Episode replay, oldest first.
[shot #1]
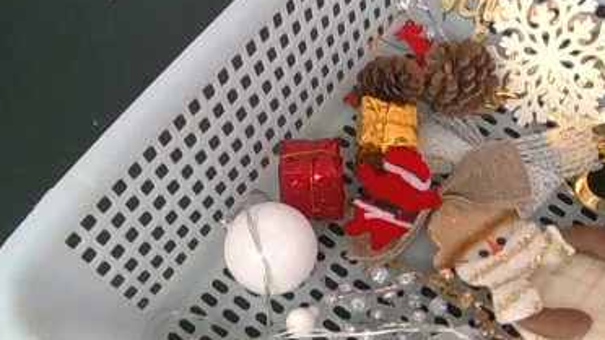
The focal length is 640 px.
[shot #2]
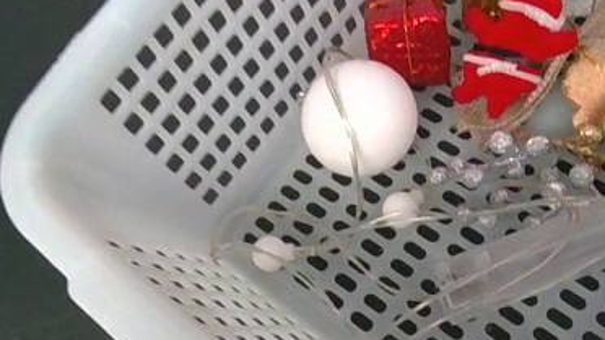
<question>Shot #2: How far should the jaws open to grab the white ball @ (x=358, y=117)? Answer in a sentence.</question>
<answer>The white ball @ (x=358, y=117) is approximately 4.7 cm in width.</answer>
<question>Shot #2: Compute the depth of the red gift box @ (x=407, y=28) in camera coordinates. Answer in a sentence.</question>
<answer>The distance from the camera to the red gift box @ (x=407, y=28) comes out to 26.2 cm.</answer>
